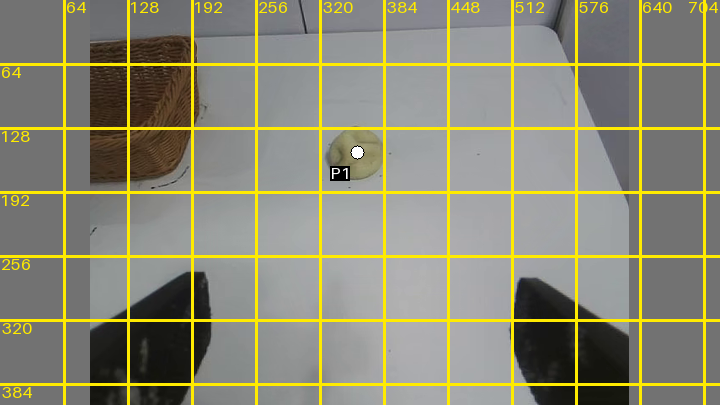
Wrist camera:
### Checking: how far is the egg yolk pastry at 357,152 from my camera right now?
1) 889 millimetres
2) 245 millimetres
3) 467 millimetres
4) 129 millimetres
3

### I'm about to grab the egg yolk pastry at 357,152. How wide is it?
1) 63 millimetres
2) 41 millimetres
1

